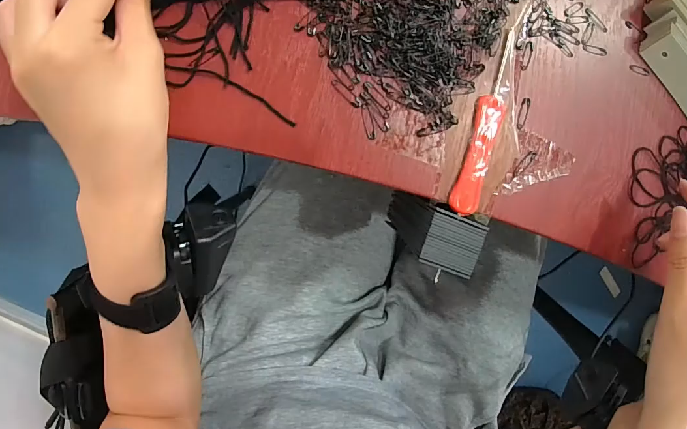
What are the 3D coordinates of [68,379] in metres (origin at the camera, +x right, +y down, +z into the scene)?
(-0.212, 0.121, 0.237)

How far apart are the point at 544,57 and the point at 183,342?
29.5 centimetres

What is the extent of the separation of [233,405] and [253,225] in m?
0.190

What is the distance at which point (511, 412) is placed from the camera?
95.8cm

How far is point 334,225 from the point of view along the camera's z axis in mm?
404

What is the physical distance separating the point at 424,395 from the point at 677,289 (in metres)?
0.307

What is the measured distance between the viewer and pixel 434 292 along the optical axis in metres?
0.417

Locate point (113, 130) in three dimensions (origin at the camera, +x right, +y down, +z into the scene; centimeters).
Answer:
(-9.2, -3.8, 14.3)

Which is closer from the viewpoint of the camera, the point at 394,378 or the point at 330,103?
the point at 330,103

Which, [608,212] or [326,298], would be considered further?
[326,298]

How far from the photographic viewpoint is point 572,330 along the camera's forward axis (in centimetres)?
40.0

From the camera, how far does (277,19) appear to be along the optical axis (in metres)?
0.192

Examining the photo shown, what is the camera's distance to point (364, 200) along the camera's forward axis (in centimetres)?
41.4

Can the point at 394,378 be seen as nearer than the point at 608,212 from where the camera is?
No

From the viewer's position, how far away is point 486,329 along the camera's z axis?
0.403 meters

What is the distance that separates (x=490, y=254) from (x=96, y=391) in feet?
1.353

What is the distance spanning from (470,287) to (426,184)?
0.248 metres

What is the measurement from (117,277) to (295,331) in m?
0.227

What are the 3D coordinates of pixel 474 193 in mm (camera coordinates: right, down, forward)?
(70, -12, 207)

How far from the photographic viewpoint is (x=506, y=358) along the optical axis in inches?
16.07

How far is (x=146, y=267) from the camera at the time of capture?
7.50 inches
